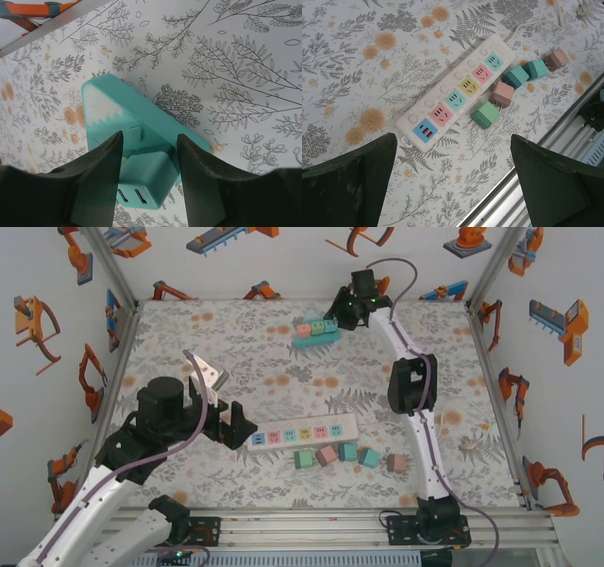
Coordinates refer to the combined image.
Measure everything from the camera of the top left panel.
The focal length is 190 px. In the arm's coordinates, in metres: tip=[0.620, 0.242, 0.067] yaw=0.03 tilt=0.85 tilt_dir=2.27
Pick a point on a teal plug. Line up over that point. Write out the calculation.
Teal plug: pixel (147, 181)
Going straight down, the gripper lands at: (153, 134)
Offset right in the picture: about 0.018 m (measured in the arm's xy plane; from this camera angle, the point appears left of the landing spot)
Offset up in the picture: about -0.018 m
Picture right, in the arm's axes = (cos(yaw), sin(yaw)) = (cos(0.03), sin(0.03)) = (1.000, 0.030)
Picture up, in the arm's axes = (-sin(yaw), cos(yaw)) = (-0.030, 1.000)
Move = offset right * picture right + offset up * picture up = 0.018 * (1.000, 0.030) + (-0.018) * (-0.030, 1.000) = (0.019, -0.017) m
New position = tip + move = (0.620, 0.242) + (0.019, -0.017) = (0.639, 0.225) m
Length of the move = sqrt(0.019^2 + (-0.017)^2) = 0.025 m
Lined up already (within 0.02 m)? 0.025 >= 0.02, so no
